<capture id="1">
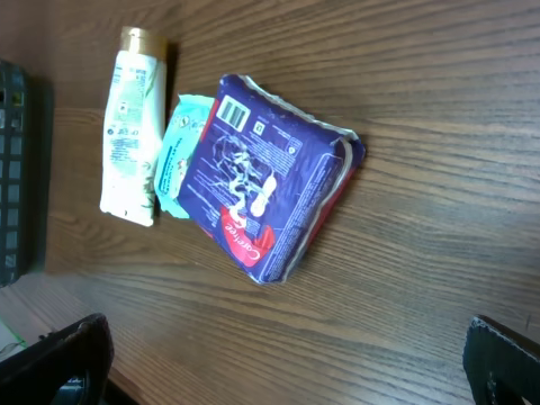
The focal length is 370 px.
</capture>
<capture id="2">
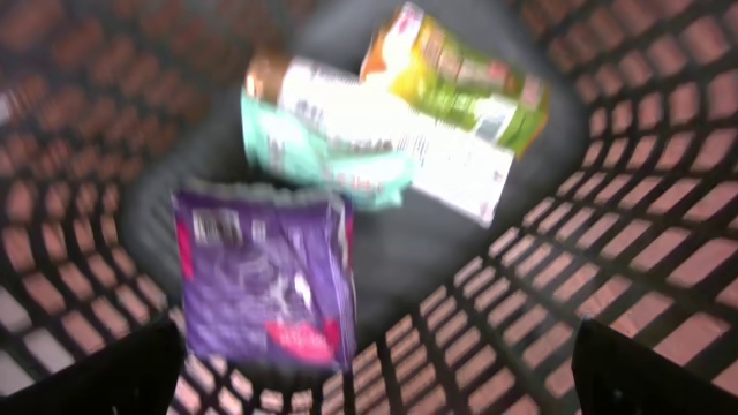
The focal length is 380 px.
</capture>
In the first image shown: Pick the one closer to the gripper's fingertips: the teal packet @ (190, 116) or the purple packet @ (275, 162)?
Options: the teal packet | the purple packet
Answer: the purple packet
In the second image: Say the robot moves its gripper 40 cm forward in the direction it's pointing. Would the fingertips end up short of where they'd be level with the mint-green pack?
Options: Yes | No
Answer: No
